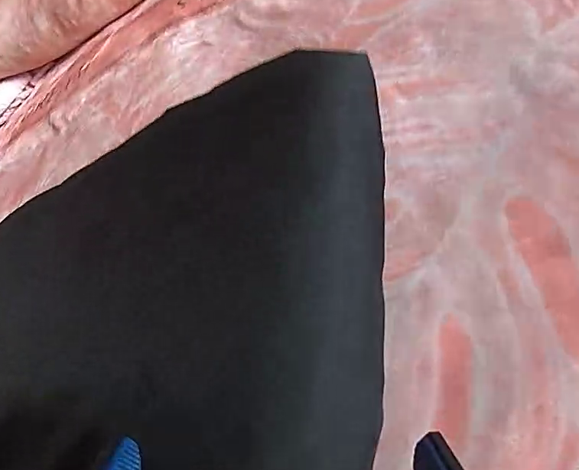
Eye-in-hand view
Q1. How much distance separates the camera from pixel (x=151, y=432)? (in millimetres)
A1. It's 134mm away.

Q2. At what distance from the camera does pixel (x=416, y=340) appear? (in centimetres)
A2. It's 15.2cm away.

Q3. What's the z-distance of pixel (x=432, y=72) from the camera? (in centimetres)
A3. About 21.4cm.

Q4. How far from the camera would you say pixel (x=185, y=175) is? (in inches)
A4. I'd say 7.1in.

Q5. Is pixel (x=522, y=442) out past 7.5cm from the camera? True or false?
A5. true

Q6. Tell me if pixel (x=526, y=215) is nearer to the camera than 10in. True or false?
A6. true

